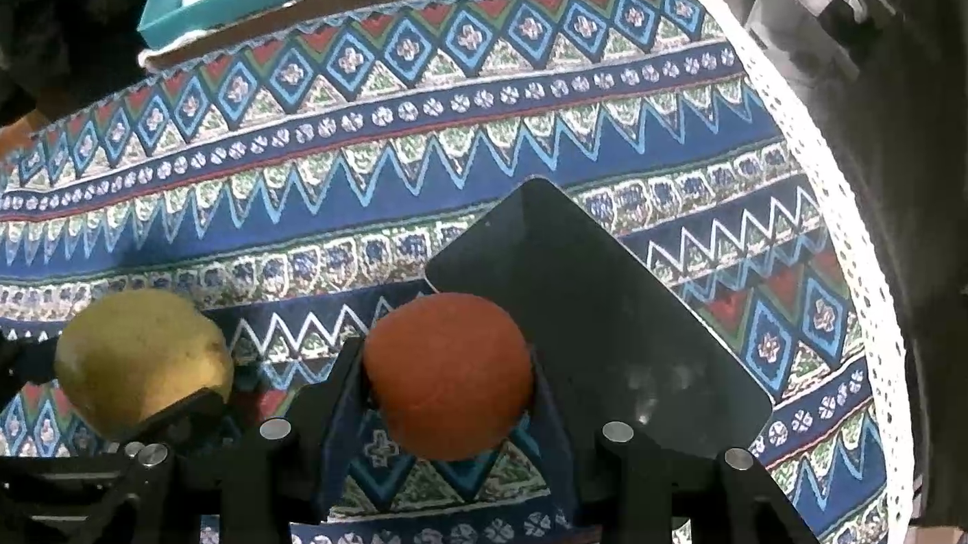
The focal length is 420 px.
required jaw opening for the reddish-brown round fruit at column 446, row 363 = 39 mm
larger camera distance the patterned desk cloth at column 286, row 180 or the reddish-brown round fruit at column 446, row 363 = The patterned desk cloth
